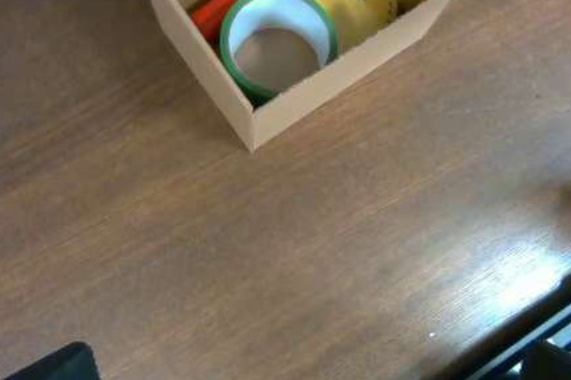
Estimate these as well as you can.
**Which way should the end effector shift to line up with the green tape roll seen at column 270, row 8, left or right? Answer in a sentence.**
From the hand's current position, the green tape roll seen at column 270, row 8 is to the left.

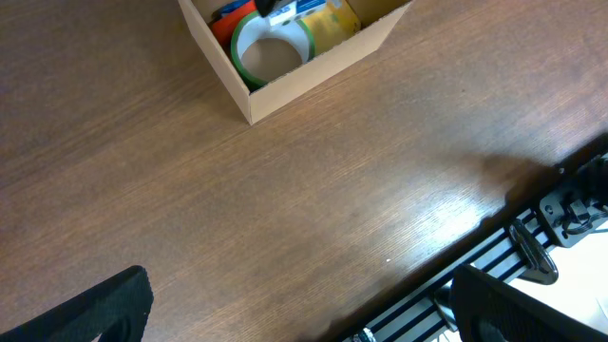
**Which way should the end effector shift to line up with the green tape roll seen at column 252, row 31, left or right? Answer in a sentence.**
From the hand's current position, the green tape roll seen at column 252, row 31 is to the left.

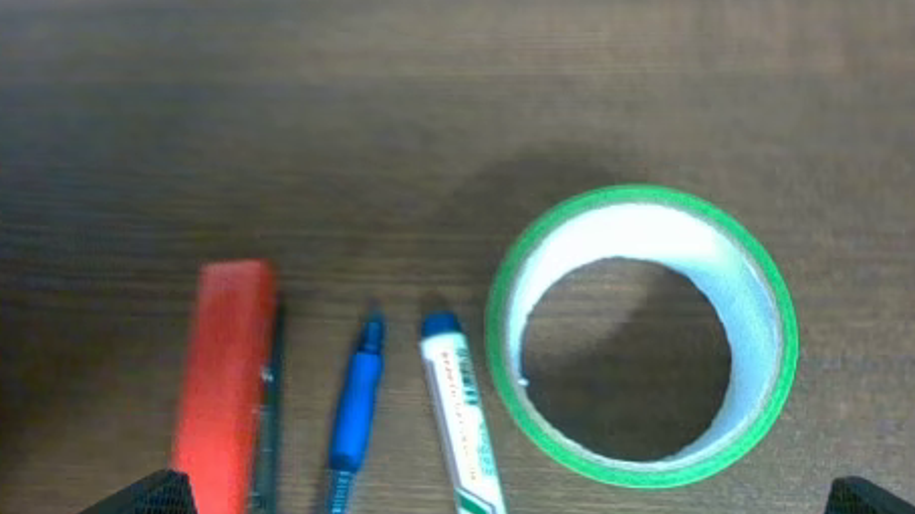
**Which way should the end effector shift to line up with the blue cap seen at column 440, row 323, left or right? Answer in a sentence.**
From the hand's current position, the blue cap seen at column 440, row 323 is to the left.

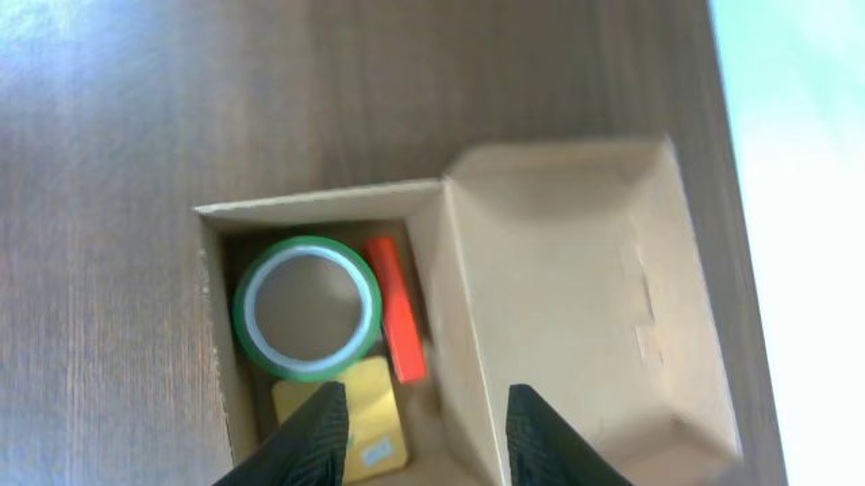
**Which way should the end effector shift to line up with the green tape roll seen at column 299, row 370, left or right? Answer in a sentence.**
From the hand's current position, the green tape roll seen at column 299, row 370 is to the left.

